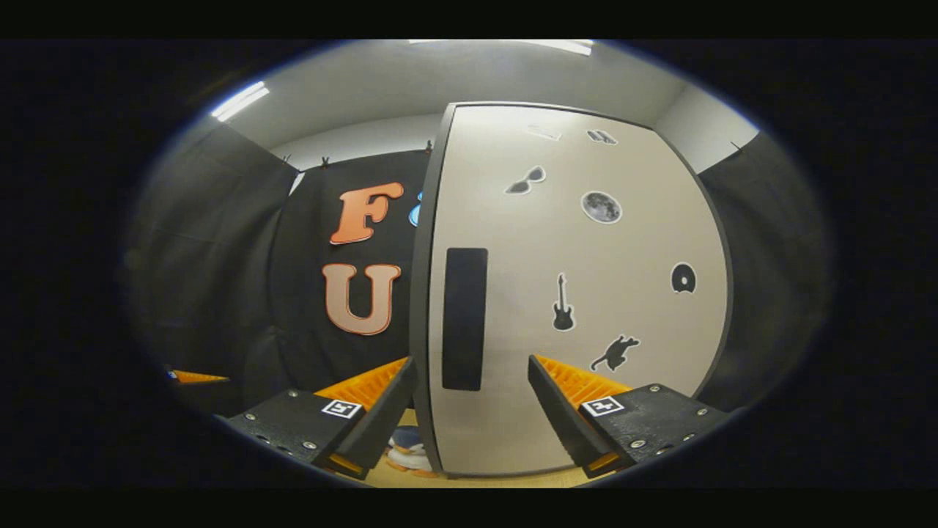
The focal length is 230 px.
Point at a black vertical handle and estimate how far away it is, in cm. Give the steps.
Position in the image: (464, 319)
Endpoints: (442, 317), (484, 319)
Span in pixels = sqrt((484 - 442)^2 + (319 - 317)^2) = 42 px
Real span ≈ 3.8 cm
Depth = focal length * real span / span in pixels = 230 * 3.8 / 42 = 20.8 cm
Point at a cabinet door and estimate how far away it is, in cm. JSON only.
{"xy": [579, 293], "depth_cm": 20.2}
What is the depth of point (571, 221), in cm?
22.2
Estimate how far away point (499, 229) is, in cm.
22.8
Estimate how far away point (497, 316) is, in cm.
20.4
